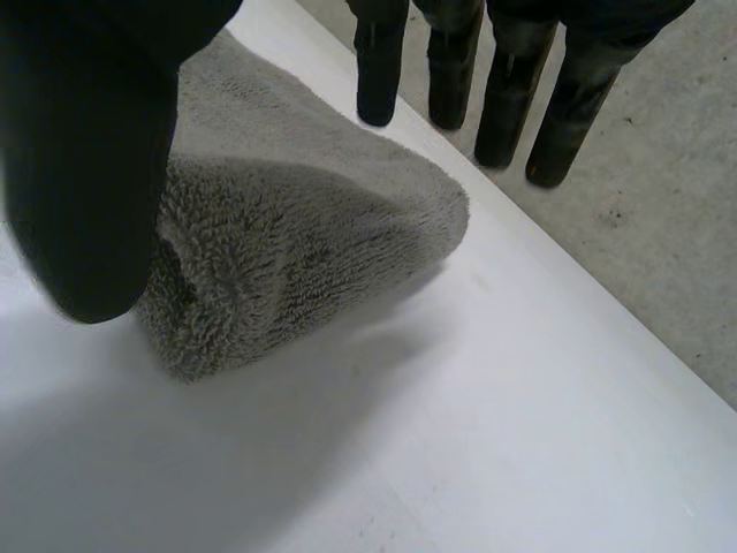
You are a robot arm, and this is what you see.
Q: Which object has the greater depth, the surface at (513, 195) or the surface at (706, 343)?
A: the surface at (513, 195)
Q: Give an estimate of the distance between the surface at (646, 304) and the surface at (513, 195). (in mm)
A: 224 mm
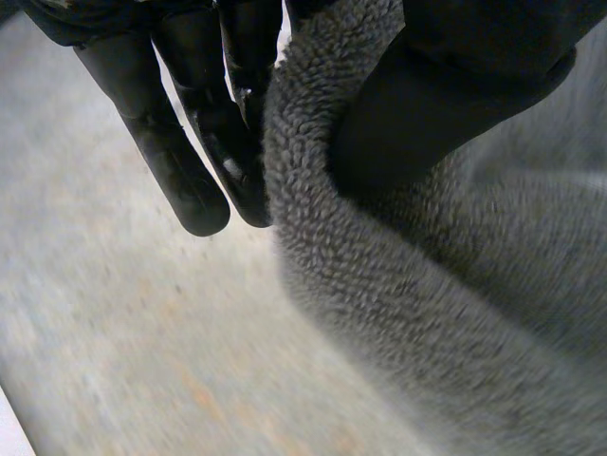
Q: Which object has the greater depth, the surface at (143, 290) or the surface at (221, 414)?
A: the surface at (143, 290)
Q: Give an estimate of the distance between the surface at (221, 414) and the surface at (130, 292). (in mm)
A: 255 mm
